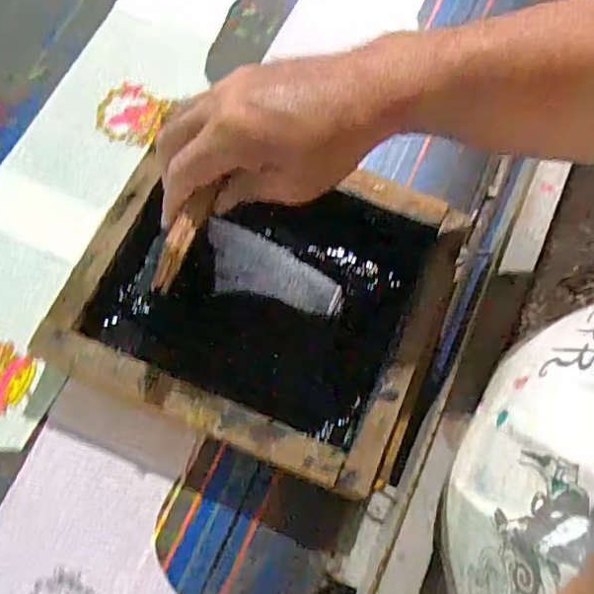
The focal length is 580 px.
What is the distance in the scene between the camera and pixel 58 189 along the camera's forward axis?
531 millimetres

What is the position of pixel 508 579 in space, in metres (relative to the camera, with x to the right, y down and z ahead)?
(0.119, 0.159, 0.322)

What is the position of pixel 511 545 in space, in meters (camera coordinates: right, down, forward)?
(0.119, 0.138, 0.321)

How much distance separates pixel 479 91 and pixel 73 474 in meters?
0.377

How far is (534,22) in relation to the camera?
13.85 inches

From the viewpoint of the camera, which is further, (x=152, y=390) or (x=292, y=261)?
(x=292, y=261)

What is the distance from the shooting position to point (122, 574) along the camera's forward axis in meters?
0.397

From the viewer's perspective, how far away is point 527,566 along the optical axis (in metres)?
0.309

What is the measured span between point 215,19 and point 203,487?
46.8 centimetres

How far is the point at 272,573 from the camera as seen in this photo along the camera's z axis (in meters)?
0.411

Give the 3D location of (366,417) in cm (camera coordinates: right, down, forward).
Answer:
(4.9, 8.6, 40.9)

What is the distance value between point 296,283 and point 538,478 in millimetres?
240

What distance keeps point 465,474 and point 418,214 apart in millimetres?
201

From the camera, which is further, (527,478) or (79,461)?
(79,461)

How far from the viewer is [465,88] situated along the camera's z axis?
0.349 m

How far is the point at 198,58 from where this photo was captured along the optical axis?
606 millimetres

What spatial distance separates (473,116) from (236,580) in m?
0.348

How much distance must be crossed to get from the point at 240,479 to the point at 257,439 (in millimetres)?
48

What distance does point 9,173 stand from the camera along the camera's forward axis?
0.513 metres

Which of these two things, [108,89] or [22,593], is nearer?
[22,593]

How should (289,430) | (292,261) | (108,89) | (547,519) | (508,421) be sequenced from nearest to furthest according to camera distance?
(547,519) < (508,421) < (289,430) < (292,261) < (108,89)

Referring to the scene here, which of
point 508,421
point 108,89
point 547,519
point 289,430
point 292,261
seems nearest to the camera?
point 547,519

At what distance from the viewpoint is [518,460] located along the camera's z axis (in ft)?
1.106
